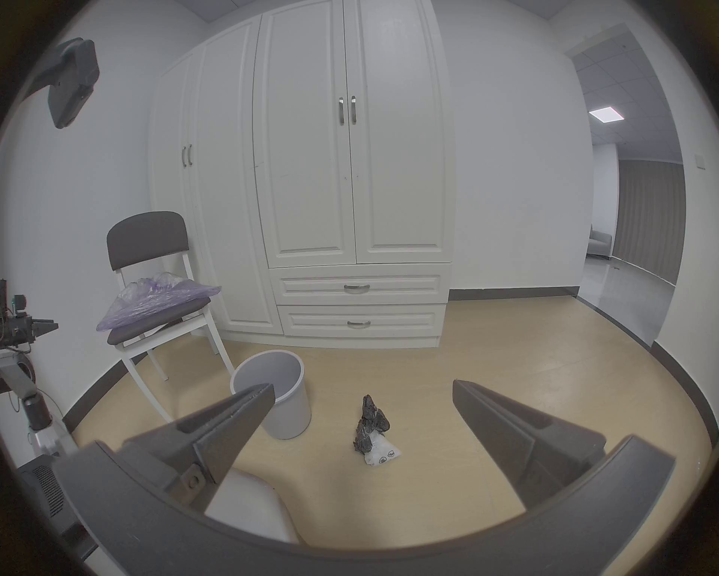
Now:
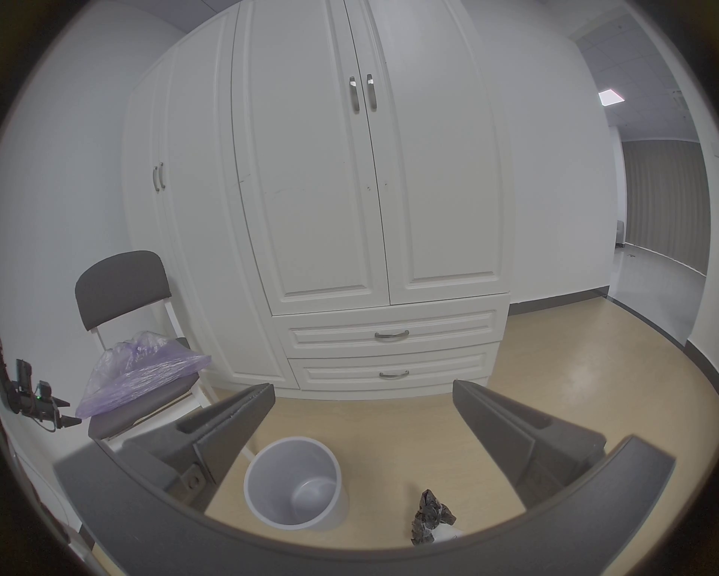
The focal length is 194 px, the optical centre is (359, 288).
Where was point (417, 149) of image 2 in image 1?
[381, 152]
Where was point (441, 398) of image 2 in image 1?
[398, 352]
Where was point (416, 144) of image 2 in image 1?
[381, 149]
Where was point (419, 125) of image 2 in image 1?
[385, 135]
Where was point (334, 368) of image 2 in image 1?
[312, 315]
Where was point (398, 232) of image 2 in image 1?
[364, 210]
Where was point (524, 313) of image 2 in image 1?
[487, 299]
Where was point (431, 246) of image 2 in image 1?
[387, 221]
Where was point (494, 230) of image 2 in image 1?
[437, 213]
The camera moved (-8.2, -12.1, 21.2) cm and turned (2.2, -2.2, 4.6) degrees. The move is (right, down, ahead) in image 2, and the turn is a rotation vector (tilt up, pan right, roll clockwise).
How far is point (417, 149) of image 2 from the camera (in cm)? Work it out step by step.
Match in image 1: (381, 152)
Lens distortion: too large to triangulate
Depth by eye ≈ 42.1 cm
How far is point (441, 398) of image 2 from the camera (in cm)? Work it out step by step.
Match in image 1: (398, 352)
Lens distortion: too large to triangulate
Depth by eye ≈ 70.2 cm
